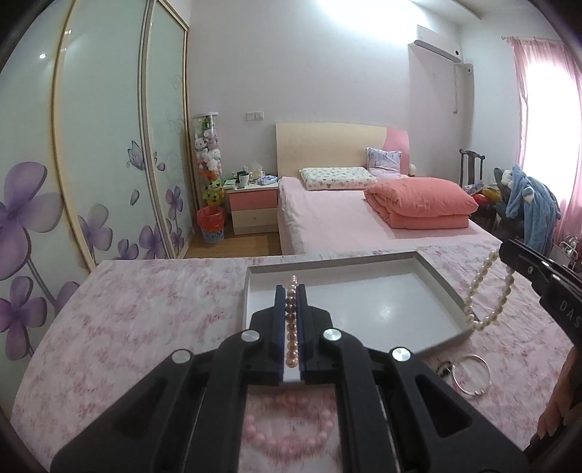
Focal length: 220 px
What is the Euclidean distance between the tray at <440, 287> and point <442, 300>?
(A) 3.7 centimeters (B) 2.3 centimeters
B
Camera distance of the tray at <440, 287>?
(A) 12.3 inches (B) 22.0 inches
A
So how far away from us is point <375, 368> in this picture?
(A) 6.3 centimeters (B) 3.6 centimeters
A
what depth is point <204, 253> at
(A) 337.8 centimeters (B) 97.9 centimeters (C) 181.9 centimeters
C
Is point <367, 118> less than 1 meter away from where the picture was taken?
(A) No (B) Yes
A
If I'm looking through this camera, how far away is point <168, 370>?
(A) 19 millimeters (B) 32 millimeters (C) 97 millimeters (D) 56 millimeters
D
